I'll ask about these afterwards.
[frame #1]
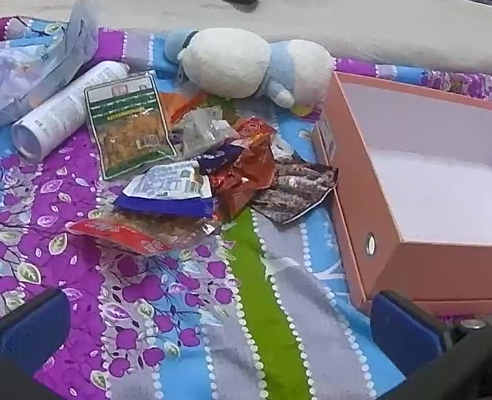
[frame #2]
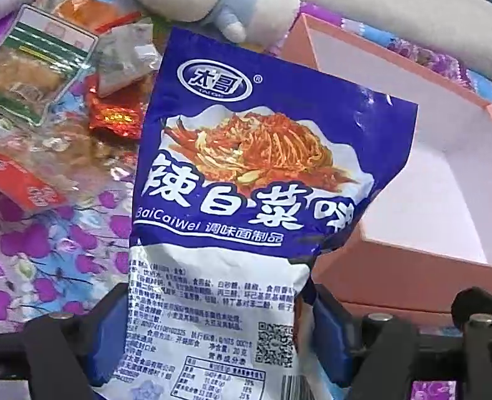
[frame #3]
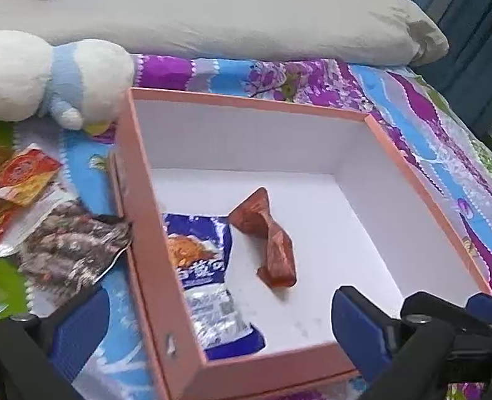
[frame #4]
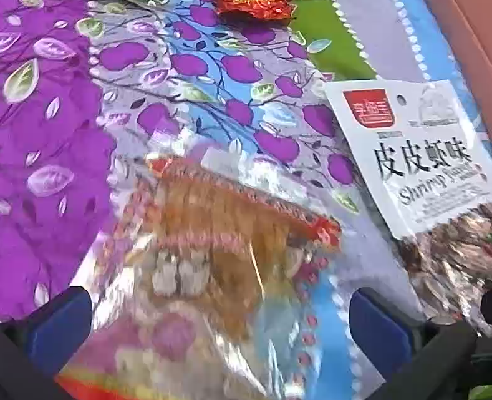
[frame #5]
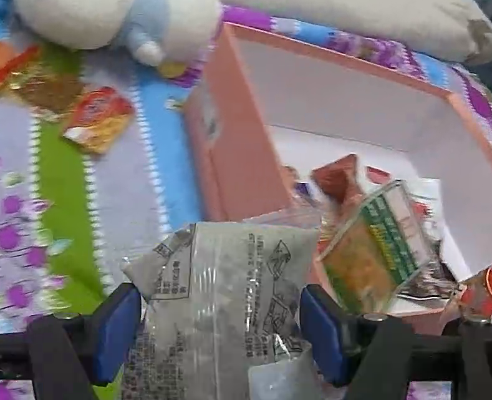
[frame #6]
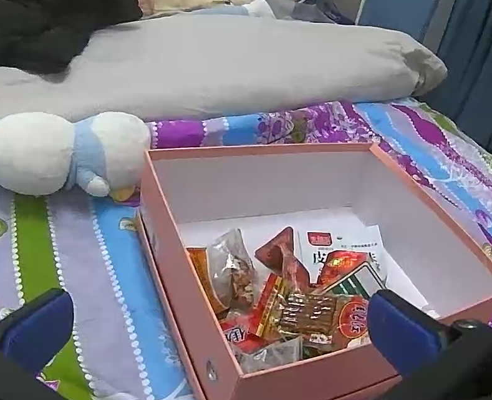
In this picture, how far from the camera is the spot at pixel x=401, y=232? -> roughly 24.5 inches
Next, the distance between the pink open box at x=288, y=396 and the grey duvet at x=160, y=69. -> roughly 26.7 inches
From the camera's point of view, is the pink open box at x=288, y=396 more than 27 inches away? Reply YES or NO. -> NO
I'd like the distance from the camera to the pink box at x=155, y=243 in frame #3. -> roughly 14.5 inches
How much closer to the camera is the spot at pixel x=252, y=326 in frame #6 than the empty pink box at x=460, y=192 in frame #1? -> 7.7 inches
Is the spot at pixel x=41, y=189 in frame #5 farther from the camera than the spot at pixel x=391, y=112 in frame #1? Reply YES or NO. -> NO
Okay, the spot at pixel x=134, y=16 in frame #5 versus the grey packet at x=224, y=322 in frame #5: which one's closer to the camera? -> the grey packet at x=224, y=322 in frame #5
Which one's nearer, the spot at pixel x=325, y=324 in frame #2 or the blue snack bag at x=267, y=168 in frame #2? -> the spot at pixel x=325, y=324 in frame #2
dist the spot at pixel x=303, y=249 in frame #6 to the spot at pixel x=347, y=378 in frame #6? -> roughly 10.0 inches
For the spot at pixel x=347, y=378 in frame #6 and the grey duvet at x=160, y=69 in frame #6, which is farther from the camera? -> the grey duvet at x=160, y=69 in frame #6
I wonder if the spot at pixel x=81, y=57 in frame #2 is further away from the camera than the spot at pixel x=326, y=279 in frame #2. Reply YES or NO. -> YES
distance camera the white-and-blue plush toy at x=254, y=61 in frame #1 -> roughly 25.8 inches
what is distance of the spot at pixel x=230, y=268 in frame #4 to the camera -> roughly 7.8 inches
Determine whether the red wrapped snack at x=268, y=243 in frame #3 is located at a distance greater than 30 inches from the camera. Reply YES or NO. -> NO
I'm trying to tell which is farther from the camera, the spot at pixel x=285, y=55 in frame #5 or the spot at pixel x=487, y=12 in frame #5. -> the spot at pixel x=487, y=12 in frame #5
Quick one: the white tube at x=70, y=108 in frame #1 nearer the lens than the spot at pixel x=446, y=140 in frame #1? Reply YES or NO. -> YES
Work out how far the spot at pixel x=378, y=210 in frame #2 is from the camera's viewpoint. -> roughly 21.1 inches
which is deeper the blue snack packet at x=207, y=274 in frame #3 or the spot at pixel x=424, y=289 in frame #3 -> the spot at pixel x=424, y=289 in frame #3
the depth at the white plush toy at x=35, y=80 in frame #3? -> roughly 18.6 inches
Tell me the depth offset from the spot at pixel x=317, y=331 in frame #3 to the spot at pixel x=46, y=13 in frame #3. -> roughly 6.1 inches
